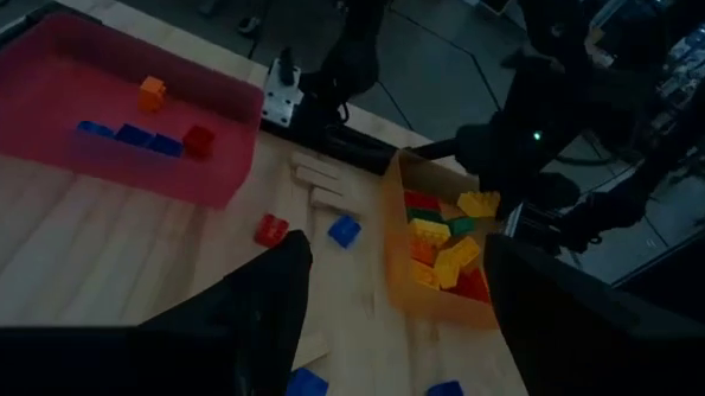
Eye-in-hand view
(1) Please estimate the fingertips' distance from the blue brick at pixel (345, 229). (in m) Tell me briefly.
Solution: About 0.397 meters straight-line.
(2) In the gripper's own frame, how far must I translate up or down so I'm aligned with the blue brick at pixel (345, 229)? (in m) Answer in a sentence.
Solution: It's 0.169 meters down in the gripper's frame.
